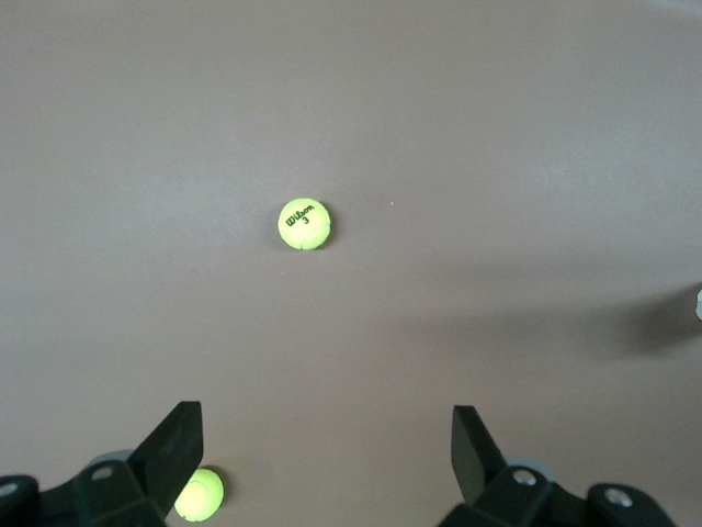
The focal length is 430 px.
sideways offset of the tennis ball at (x=303, y=222) from fingertips (meters)	left 0.055
fingertip approach distance the tennis ball at (x=303, y=222) (meters)	0.387
hand-cam up/down offset from the tool axis to the tennis ball at (x=303, y=222) (meters)	up 0.087
